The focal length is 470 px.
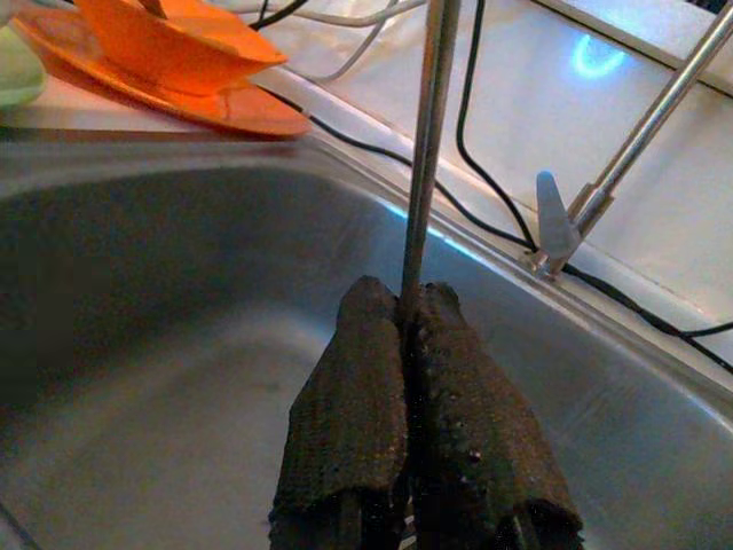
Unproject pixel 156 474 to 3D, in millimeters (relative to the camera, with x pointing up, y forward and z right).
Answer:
(-133, 295, -136)

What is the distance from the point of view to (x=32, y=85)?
226 mm

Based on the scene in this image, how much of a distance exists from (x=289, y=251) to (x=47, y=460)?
0.732ft

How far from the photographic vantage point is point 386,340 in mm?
72

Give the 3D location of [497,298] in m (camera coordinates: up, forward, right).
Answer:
(-0.024, 0.389, 0.112)

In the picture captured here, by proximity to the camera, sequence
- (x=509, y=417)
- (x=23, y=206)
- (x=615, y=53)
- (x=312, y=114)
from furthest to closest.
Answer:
1. (x=312, y=114)
2. (x=615, y=53)
3. (x=23, y=206)
4. (x=509, y=417)

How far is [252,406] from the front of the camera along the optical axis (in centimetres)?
37.2

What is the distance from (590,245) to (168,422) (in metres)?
0.405

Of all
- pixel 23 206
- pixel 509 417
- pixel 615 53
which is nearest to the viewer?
pixel 509 417

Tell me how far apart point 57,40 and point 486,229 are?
37.8 cm

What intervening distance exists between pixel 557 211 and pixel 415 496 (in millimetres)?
340

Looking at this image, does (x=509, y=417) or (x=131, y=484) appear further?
(x=131, y=484)

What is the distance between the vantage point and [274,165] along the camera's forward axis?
355 mm

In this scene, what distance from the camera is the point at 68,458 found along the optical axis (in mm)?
274

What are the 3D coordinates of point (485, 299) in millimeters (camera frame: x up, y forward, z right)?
(-25, 392, 102)

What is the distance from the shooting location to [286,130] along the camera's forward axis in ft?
1.250

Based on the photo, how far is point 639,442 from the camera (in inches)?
14.07

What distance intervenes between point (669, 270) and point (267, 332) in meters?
0.381

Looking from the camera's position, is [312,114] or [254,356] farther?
[312,114]

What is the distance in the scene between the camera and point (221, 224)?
0.336 metres

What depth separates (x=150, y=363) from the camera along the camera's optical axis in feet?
1.103

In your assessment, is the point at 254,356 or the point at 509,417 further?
the point at 254,356

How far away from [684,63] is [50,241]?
0.420 metres
